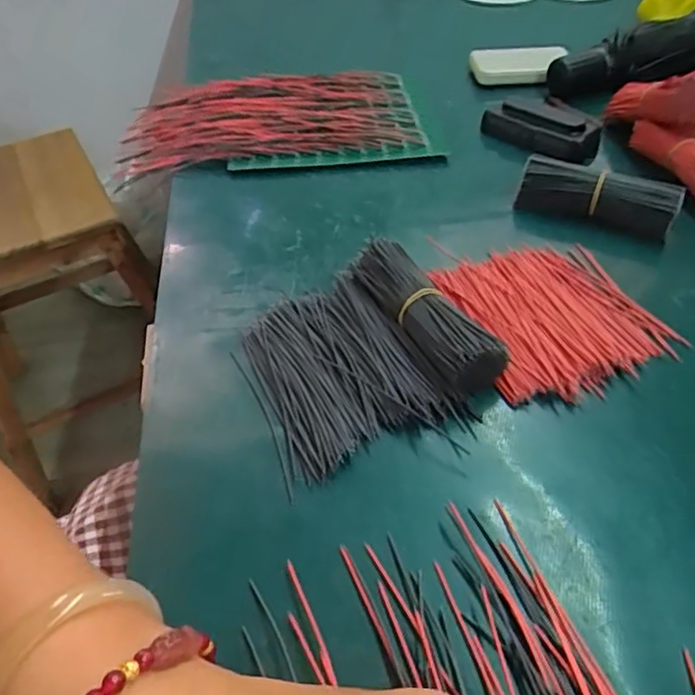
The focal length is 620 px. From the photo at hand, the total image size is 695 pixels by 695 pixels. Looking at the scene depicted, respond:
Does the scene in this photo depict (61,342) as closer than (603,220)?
No

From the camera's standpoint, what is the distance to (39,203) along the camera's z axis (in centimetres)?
97.9

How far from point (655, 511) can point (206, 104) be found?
0.561 metres

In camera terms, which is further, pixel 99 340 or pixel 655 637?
pixel 99 340

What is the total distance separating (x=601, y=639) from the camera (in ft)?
0.843

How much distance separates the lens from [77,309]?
57.46 inches

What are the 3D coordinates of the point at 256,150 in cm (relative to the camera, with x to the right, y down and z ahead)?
(-8.2, -17.8, 55.4)

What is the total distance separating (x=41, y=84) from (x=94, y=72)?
0.121 meters

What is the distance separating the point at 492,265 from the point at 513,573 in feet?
0.705

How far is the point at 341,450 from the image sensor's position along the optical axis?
0.321m

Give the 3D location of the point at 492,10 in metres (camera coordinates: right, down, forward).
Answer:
(0.201, -0.467, 0.835)

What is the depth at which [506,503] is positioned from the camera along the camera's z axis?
306 mm

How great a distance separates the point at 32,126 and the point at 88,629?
5.037 feet

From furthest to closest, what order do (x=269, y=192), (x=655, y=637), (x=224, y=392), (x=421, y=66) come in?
(x=421, y=66), (x=269, y=192), (x=224, y=392), (x=655, y=637)

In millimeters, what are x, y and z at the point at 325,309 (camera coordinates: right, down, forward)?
(-14, -24, 397)

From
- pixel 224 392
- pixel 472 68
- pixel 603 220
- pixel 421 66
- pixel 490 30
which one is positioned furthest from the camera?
pixel 421 66

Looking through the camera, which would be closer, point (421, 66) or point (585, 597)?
point (585, 597)

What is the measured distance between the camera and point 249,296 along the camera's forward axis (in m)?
0.417

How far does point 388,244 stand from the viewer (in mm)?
403

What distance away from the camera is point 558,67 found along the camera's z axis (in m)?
0.601

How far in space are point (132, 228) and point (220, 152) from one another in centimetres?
82.9

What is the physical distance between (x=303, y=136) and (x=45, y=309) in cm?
111.2

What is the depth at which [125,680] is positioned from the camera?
17.6 centimetres
